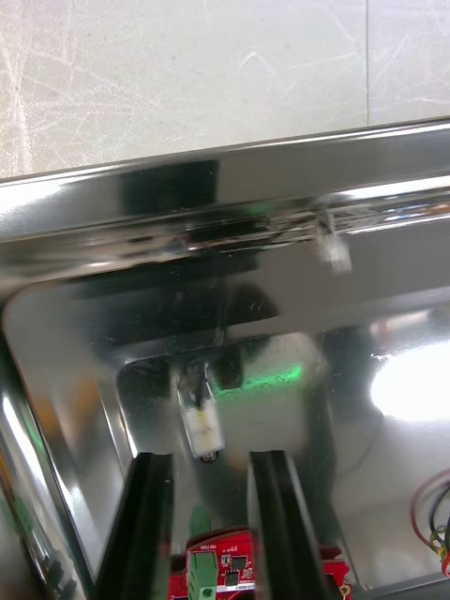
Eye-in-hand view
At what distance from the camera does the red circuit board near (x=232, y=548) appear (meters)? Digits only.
0.144
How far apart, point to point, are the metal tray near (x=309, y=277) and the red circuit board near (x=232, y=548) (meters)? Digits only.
0.112
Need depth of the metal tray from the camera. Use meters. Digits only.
0.117
